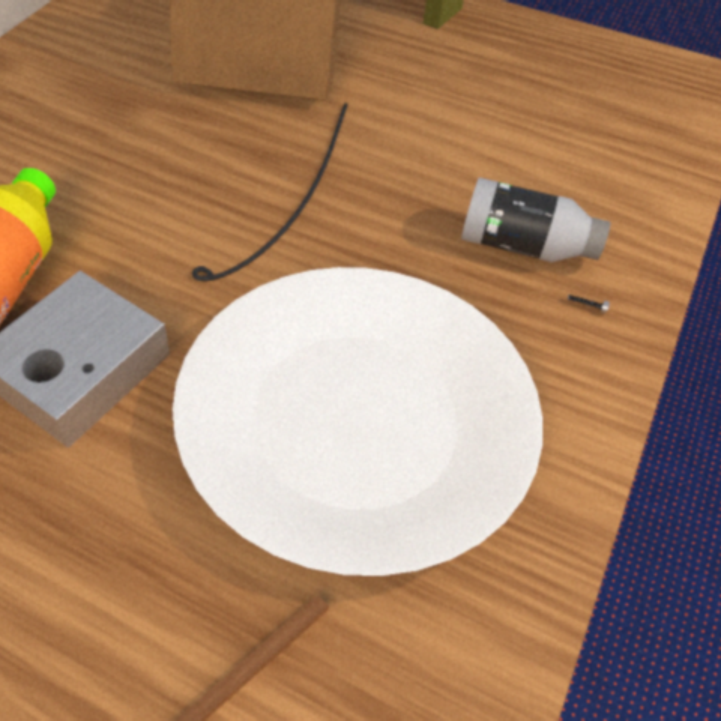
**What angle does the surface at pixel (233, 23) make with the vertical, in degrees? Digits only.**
18

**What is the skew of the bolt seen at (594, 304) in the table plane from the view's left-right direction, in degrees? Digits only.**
19

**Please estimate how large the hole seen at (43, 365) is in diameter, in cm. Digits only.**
2.7

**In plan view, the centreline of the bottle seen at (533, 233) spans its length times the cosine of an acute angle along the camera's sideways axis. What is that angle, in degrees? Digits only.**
17

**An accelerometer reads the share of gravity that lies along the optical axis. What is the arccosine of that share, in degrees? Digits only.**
38

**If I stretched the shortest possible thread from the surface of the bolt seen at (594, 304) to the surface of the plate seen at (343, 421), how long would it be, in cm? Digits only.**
7.9

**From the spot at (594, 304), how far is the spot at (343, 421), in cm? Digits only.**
21.6

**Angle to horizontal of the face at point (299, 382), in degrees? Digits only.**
0

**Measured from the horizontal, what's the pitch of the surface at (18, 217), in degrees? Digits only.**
43

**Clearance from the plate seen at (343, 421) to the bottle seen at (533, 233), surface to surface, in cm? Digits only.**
6.5

